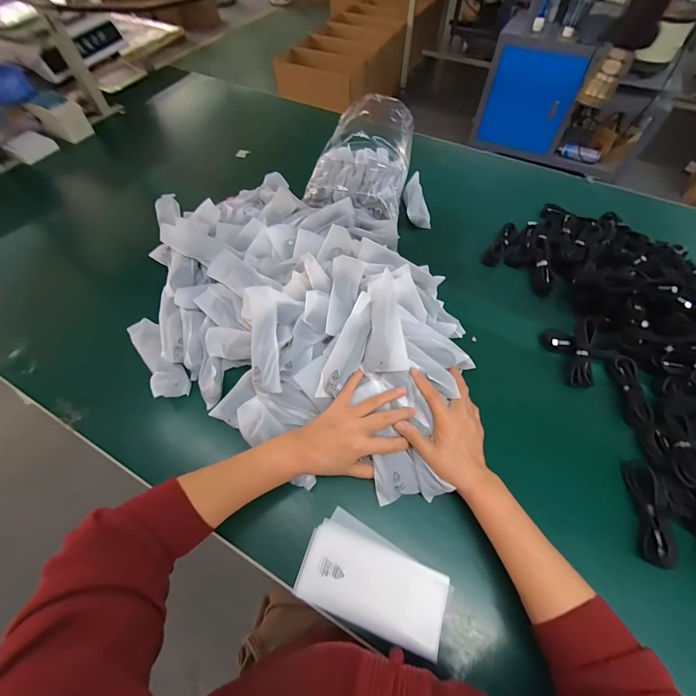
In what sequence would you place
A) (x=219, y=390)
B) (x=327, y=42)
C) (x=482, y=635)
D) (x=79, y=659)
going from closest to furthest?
(x=79, y=659) < (x=482, y=635) < (x=219, y=390) < (x=327, y=42)

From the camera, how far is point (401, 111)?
0.737 meters

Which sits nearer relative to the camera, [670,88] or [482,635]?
[482,635]

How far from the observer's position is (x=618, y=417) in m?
0.481

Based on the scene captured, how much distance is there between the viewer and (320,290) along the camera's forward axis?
0.462 metres

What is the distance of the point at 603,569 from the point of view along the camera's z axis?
0.436m

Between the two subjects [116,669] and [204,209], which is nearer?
[116,669]

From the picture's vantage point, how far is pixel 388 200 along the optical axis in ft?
2.126

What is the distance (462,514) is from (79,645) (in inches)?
15.11

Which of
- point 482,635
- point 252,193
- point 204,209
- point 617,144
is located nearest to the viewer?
point 482,635

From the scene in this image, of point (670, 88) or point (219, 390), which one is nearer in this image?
point (219, 390)

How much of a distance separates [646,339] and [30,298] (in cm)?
137.9

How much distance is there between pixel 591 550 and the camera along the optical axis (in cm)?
45.3

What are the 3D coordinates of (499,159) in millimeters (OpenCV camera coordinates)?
(376, -469, 794)

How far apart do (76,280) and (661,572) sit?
147.9 centimetres

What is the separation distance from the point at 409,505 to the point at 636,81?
7.528 ft

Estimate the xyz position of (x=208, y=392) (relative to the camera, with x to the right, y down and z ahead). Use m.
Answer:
(-0.203, 0.065, 0.465)

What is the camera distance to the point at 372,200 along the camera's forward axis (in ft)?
2.133

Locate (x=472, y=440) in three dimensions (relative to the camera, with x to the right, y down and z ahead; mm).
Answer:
(160, 118, 409)

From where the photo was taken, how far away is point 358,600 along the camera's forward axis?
366 mm

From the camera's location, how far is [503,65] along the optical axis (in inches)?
67.68

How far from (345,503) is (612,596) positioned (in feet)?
1.212

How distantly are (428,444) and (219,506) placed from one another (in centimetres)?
25.5
